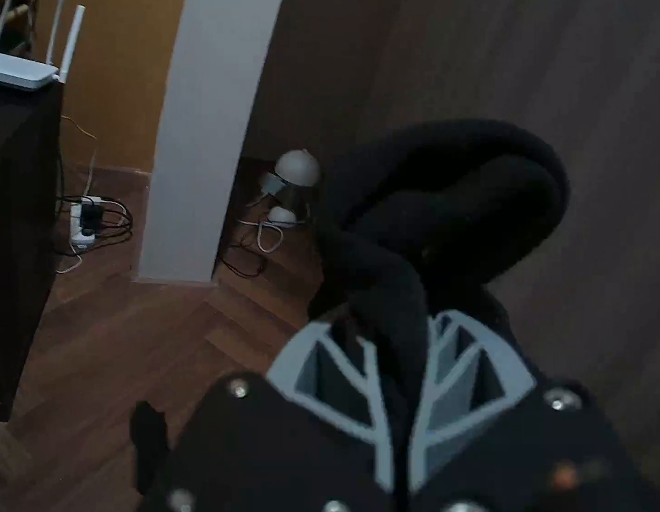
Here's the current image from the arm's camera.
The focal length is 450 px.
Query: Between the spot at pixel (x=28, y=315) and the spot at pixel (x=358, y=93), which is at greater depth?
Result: The spot at pixel (x=358, y=93).
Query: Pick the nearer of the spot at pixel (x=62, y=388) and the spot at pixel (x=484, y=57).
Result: The spot at pixel (x=62, y=388).
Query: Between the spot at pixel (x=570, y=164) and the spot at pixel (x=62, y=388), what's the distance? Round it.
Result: Around 1.24 m.
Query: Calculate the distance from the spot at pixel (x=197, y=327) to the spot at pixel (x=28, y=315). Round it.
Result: Around 0.41 m.
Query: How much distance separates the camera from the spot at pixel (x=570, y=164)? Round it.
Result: Around 0.95 m.
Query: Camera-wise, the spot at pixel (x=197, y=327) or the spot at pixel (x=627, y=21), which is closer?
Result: The spot at pixel (x=627, y=21).
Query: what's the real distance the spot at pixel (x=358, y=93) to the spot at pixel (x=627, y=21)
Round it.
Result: Around 1.39 m.
